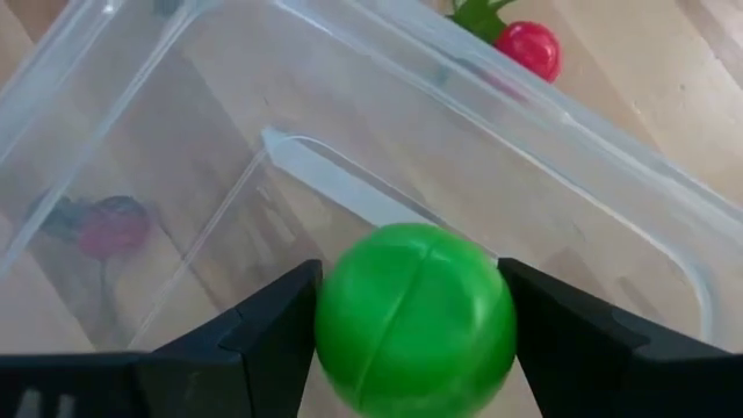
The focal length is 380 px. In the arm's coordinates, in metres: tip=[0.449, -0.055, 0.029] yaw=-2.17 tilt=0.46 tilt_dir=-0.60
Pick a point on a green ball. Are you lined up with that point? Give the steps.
Green ball: at (415, 319)
Spot straight below the gripper: (412, 275)
Error right in the image ~ -0.003 m
Error up in the image ~ -0.007 m
Image right, in the arm's axes = (cos(yaw), sin(yaw)) = (cos(-2.17), sin(-2.17)) = (-0.564, -0.826)
Image up, in the arm's axes = (-sin(yaw), cos(yaw)) = (0.826, -0.564)
Move = error right * image right + error up * image up = -0.003 * (-0.564, -0.826) + (-0.007) * (0.826, -0.564) = (-0.004, 0.006) m
Target = tip + move = (0.449, -0.055) + (-0.004, 0.006) = (0.445, -0.049) m
Distance to move = sqrt((-0.004)**2 + 0.006**2) = 0.007 m
Lined up (within 0.02 m)? 0.007 < 0.02, so yes
